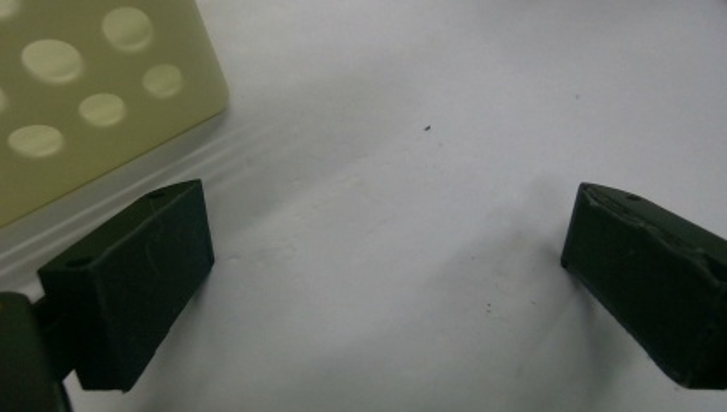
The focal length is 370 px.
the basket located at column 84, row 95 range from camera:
84 mm
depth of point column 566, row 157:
110 mm
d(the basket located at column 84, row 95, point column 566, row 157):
127 mm
